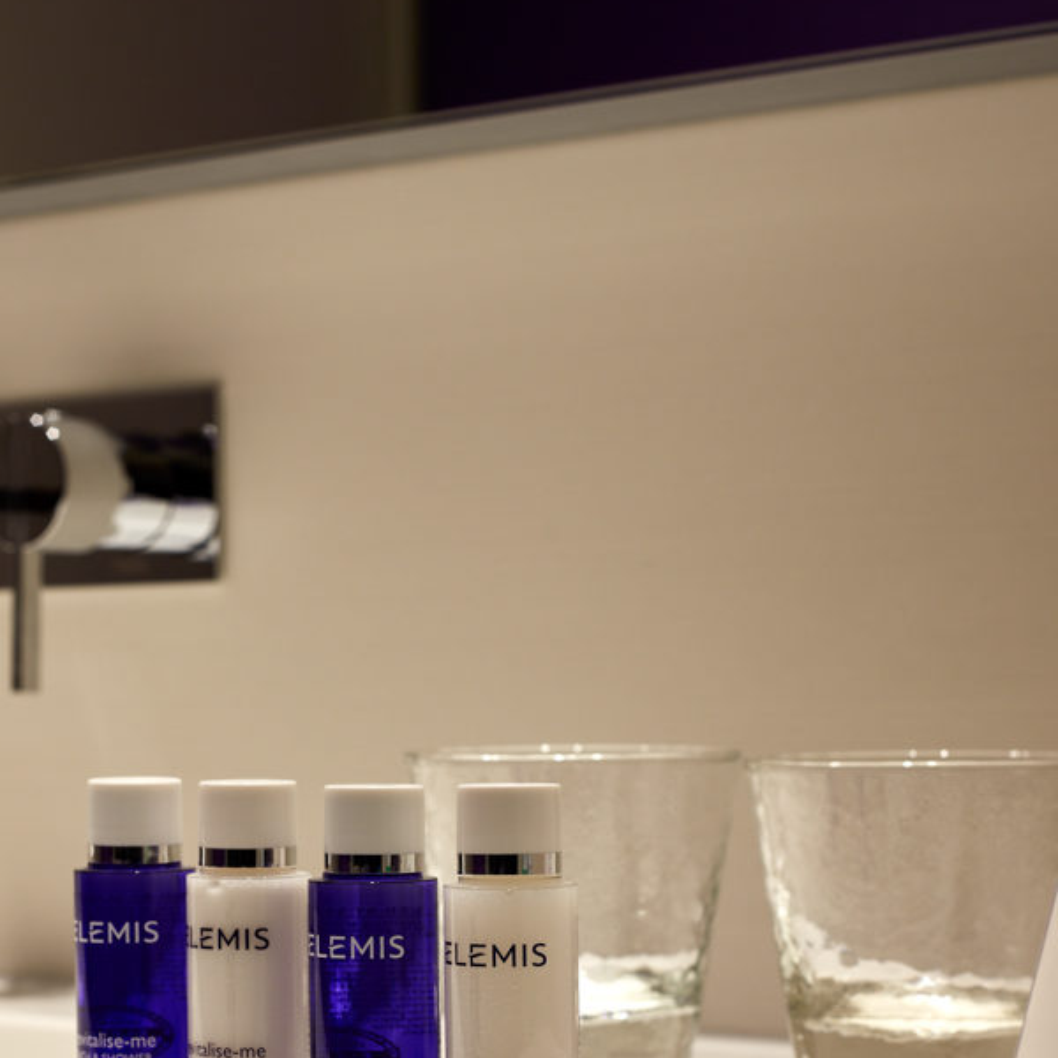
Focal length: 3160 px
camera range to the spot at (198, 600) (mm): 1084
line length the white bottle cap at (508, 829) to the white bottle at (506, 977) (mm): 36
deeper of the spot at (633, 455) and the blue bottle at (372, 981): spot at (633, 455)
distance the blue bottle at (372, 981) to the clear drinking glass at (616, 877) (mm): 106
